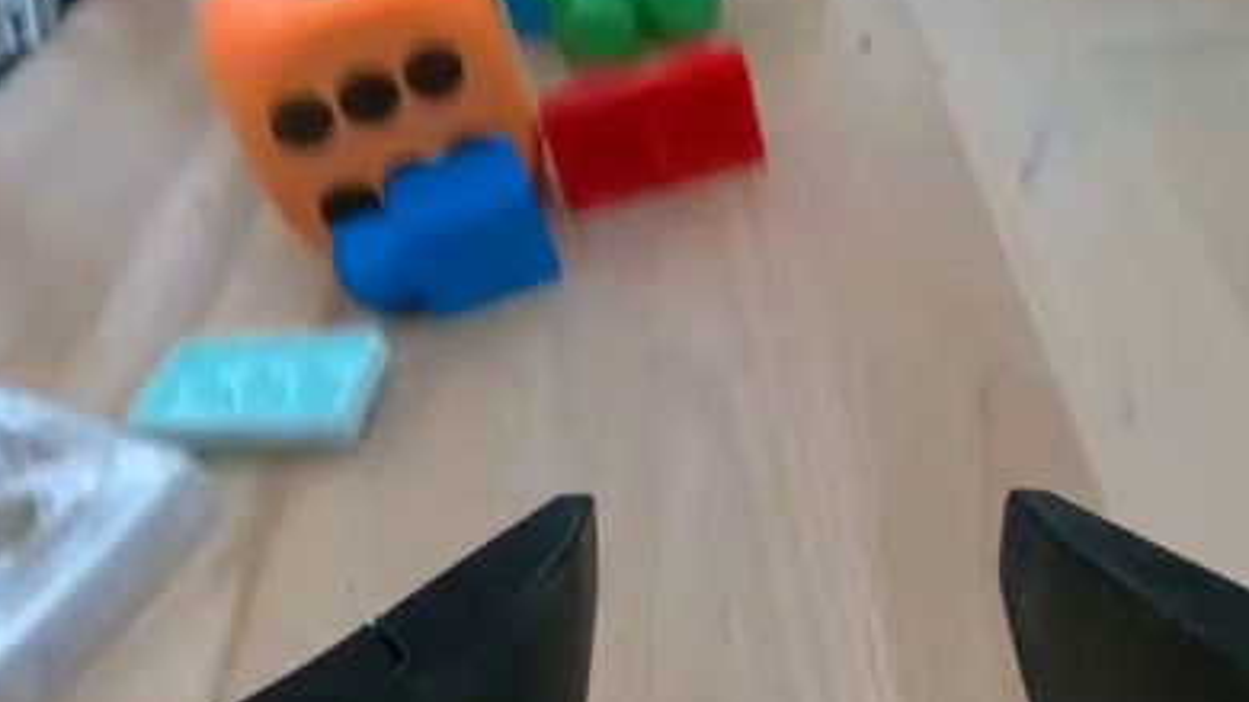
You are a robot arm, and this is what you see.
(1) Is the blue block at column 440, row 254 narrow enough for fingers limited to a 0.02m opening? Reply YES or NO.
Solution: NO
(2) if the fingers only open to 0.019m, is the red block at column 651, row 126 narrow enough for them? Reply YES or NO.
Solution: NO
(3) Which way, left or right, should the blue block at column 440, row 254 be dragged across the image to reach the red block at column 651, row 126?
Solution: right
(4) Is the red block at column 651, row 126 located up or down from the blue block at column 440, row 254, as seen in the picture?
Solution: up
